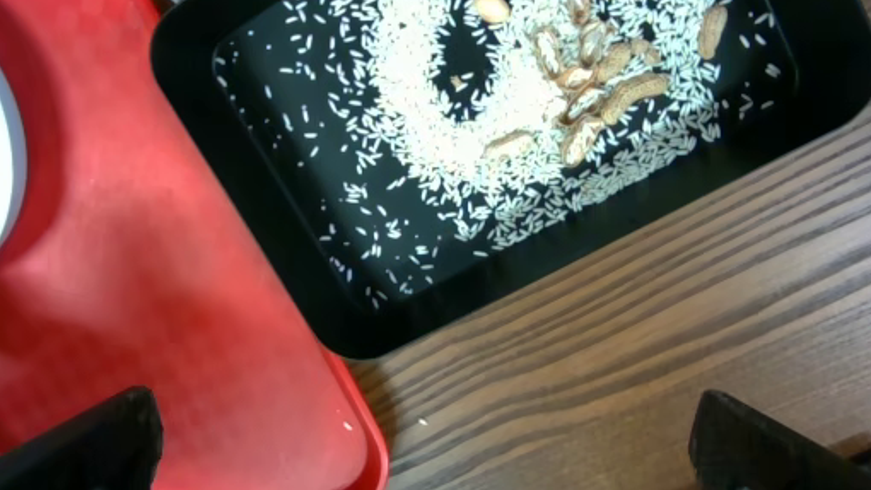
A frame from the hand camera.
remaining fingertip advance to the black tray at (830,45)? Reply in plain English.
Only counting the approach direction, the black tray at (830,45) is forward of the fingertip plane by 0.172m.
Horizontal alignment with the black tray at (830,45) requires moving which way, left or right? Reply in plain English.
Compared with the jaws, the black tray at (830,45) is off to the right.
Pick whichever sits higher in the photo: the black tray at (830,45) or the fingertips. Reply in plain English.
In the photo, the black tray at (830,45) appears higher than the fingertips.
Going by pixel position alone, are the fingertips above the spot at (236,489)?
Yes.
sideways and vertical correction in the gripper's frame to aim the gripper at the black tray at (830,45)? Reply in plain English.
In the tool frame, pointing the fingers straight at the black tray at (830,45) calls for a shift of 0.172m to the right and 0.039m up.
